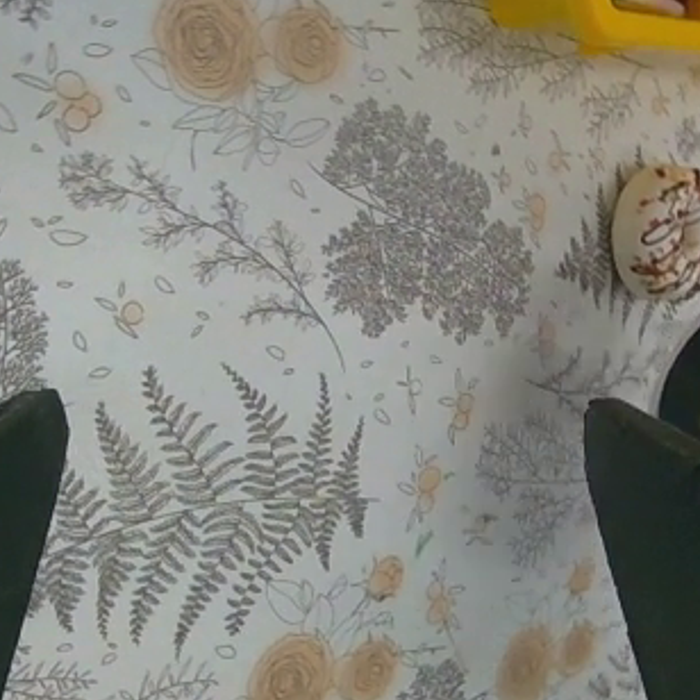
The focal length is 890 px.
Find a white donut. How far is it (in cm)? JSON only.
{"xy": [669, 230], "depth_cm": 41.8}
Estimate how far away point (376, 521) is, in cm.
35.9
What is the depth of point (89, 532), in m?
0.282
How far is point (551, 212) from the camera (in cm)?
41.0
